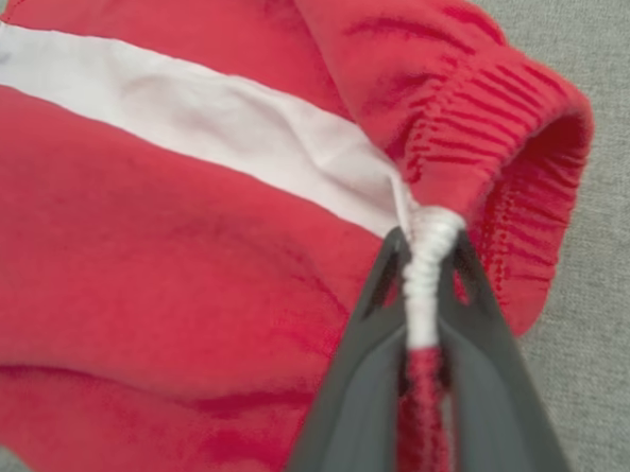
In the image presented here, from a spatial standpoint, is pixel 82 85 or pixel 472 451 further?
pixel 82 85

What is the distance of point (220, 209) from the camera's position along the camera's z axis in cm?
16.0

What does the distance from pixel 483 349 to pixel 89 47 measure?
206 mm

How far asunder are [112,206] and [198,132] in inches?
1.38

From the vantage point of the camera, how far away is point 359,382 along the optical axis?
0.070 meters

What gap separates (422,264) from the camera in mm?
83

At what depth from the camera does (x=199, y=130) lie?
18.0cm

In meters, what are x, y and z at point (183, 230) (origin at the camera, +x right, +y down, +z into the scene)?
(-0.038, -0.002, 0.165)

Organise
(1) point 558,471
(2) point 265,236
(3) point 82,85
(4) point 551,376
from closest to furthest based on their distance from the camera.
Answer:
(1) point 558,471, (4) point 551,376, (2) point 265,236, (3) point 82,85

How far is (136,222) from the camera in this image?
0.562ft

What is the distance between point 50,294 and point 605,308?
0.161 meters

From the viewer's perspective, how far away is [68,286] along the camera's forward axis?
0.564 feet

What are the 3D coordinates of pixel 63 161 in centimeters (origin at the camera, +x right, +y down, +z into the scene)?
(-8.0, -2.5, 18.3)

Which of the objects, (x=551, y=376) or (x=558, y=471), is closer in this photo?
(x=558, y=471)

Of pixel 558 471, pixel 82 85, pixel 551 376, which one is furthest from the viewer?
pixel 82 85

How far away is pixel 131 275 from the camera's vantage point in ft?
0.548

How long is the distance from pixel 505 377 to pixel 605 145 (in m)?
0.126

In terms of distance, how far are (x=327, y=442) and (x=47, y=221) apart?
0.149 m

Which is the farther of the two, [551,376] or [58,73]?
[58,73]

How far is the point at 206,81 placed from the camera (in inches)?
6.98

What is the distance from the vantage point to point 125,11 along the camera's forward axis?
0.703 ft

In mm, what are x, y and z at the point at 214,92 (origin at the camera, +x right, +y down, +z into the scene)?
(-32, -47, 175)
